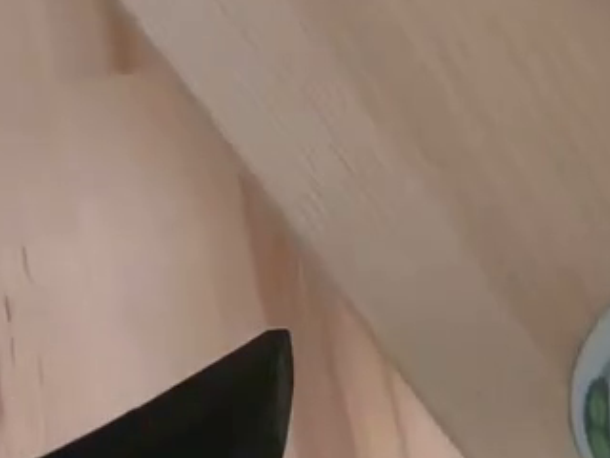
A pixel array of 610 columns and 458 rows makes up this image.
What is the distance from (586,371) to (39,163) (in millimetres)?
237

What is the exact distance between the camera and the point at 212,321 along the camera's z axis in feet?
0.94

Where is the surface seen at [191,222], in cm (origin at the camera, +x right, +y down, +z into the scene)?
(-4.9, -0.3, 28.9)

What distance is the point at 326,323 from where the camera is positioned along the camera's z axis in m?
0.29

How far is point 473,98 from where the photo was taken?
15.7 cm

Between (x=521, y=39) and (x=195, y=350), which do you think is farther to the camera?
(x=195, y=350)

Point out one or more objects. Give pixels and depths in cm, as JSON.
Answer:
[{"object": "board", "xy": [378, 145], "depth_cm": 15.4}]

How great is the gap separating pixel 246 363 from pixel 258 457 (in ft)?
0.04

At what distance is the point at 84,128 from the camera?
28.8 centimetres

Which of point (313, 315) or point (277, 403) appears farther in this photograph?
point (313, 315)

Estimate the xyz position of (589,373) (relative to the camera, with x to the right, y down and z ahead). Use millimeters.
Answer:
(74, 38, 150)

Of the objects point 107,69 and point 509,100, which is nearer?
point 509,100

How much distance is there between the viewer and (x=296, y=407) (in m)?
0.29

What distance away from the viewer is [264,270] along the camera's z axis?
0.954 ft

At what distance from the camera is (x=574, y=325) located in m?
0.15

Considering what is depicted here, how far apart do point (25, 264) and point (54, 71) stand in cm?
8.4

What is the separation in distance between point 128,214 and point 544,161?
0.19 m

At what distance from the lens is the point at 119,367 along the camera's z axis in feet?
0.92
